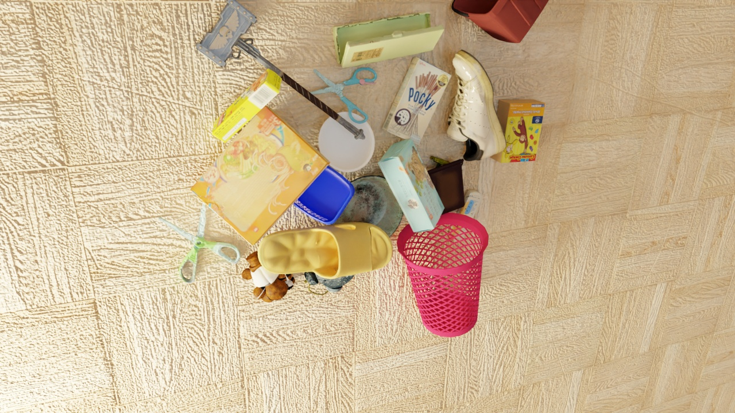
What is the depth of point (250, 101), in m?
0.86
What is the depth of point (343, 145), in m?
0.96
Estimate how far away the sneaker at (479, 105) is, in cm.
103.9
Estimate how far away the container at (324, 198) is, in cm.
97.9
